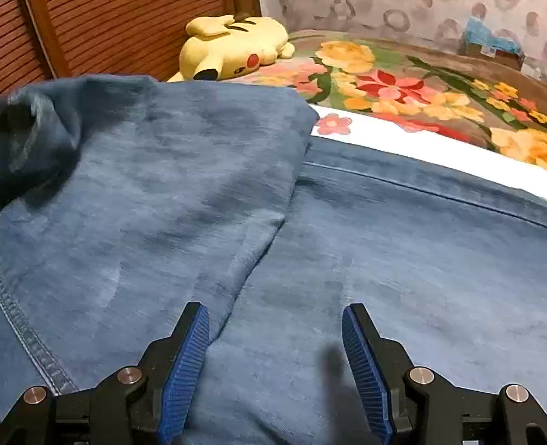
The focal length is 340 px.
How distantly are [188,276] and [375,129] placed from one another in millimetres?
189

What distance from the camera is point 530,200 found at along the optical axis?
0.537 ft

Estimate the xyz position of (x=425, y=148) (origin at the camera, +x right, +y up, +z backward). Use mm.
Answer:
(113, 55, -227)

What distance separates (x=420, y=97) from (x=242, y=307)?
0.876 m

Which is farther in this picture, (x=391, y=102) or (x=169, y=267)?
(x=391, y=102)

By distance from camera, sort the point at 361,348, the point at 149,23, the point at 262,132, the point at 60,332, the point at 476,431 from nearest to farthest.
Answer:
1. the point at 476,431
2. the point at 361,348
3. the point at 60,332
4. the point at 262,132
5. the point at 149,23

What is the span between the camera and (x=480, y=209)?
17.4 cm

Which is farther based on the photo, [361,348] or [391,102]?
[391,102]

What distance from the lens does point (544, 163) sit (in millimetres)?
602

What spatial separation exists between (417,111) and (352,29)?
1.224 metres

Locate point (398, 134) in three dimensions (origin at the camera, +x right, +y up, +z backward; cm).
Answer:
(9.8, 7.0, -24.5)

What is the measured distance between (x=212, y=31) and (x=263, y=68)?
0.193m

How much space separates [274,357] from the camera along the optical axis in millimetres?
134

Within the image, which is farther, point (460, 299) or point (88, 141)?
point (88, 141)

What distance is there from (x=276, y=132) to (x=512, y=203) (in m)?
0.151

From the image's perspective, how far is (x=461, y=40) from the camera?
4.494 feet

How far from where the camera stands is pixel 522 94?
0.814 meters

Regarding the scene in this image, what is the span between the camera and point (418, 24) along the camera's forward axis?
1444 mm

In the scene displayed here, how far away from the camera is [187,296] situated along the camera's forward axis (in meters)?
0.147

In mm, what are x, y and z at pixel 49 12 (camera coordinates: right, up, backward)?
(-479, 450, -490)

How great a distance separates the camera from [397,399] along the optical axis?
6.9 centimetres

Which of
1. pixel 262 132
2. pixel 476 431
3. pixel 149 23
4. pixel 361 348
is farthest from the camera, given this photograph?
pixel 149 23

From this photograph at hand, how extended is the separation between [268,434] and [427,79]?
106.0 centimetres
